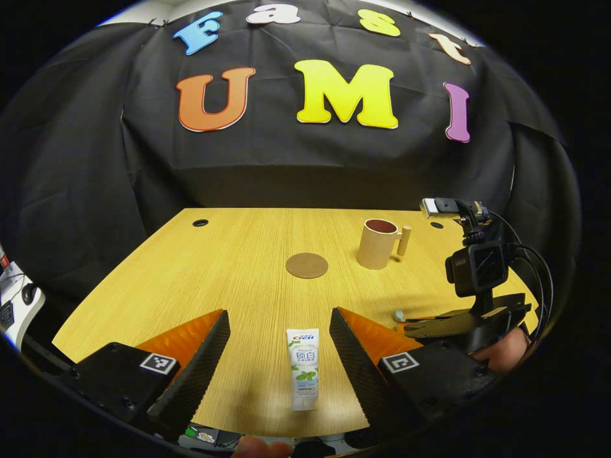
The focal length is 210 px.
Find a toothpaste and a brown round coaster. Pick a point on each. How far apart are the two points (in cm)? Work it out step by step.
Toothpaste: at (303, 339), depth: about 25.9 cm
Brown round coaster: at (306, 265), depth: about 42.2 cm
Difference in the image plane: about 9.9 cm
Depth difference = 42.2 - 25.9 = 16.3 cm
Total distance = sqrt(difference in the image plane^2 + depth difference^2) = sqrt(9.9^2 + 16.3^2) = 19.1 cm
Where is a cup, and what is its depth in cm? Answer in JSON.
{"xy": [369, 253], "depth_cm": 39.3}
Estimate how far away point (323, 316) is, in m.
0.301
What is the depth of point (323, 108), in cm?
55.1
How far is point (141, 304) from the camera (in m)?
0.302
